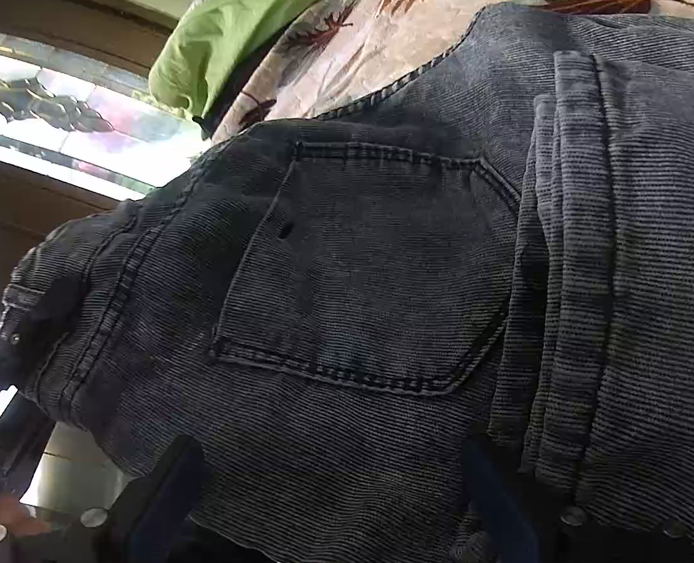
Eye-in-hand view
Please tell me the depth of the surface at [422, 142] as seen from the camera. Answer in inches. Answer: 6 in
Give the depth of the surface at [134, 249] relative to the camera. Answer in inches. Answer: 5 in
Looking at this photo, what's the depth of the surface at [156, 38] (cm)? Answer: 84 cm
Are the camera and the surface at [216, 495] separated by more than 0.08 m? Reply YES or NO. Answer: YES
